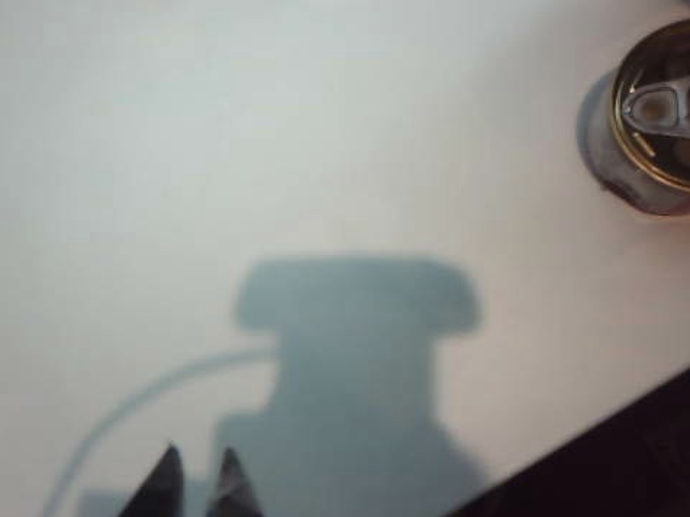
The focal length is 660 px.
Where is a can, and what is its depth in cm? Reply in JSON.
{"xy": [650, 120], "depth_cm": 19.6}
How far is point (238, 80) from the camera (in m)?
0.275
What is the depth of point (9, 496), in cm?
26.5
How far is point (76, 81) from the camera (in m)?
0.295
